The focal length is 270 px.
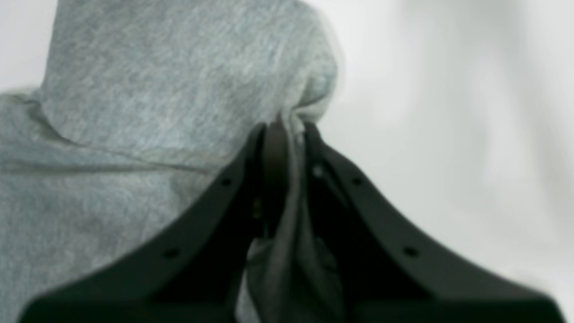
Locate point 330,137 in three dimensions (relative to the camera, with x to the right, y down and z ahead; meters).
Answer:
(0.018, -0.010, 0.110)

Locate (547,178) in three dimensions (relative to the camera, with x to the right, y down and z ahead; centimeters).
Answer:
(8.7, 0.6, 8.7)

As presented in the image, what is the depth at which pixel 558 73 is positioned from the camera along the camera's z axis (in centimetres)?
9.0

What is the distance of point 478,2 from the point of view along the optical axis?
10.1cm

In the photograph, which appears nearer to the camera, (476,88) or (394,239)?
(394,239)

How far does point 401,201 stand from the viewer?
0.101 m

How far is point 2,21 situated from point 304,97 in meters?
0.275

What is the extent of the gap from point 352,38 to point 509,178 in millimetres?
81

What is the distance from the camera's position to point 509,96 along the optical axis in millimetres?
94

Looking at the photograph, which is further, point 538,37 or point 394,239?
point 538,37

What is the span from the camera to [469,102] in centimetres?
9.8

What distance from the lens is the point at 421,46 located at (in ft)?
0.349

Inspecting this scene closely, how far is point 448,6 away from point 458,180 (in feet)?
0.229

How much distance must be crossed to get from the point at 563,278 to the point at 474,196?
34mm

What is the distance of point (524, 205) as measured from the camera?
88 millimetres

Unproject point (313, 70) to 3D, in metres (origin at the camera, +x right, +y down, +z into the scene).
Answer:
(0.011, -0.038, 0.110)

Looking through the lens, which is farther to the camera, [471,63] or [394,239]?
[471,63]

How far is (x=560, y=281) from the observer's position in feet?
0.270

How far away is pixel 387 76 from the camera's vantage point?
10.9 centimetres

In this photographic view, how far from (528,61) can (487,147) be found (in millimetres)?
34

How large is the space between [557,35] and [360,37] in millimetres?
69
